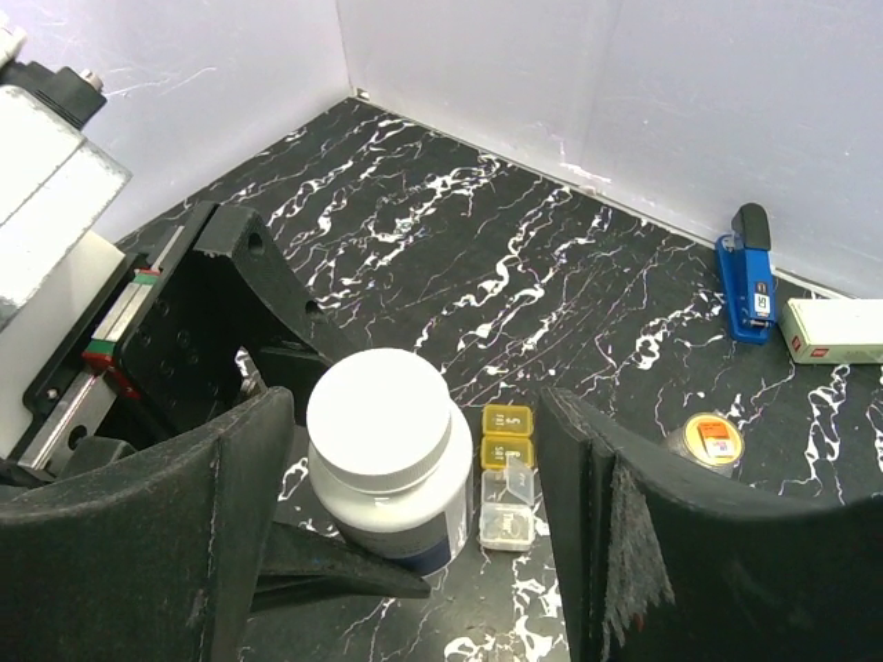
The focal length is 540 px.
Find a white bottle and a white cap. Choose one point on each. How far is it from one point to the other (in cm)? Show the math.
White bottle: at (391, 440), depth ≈ 13.9 cm
White cap: at (378, 410), depth ≈ 14.5 cm
Gap across the image ≈ 0.8 cm
Depth gap = 14.5 - 13.9 = 0.6 cm
Straight-line distance = √(gap across the image² + depth gap²) = √(0.8² + 0.6²) = 1.0 cm
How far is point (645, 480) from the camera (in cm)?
8.0
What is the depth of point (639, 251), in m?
0.609
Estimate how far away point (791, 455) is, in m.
0.455
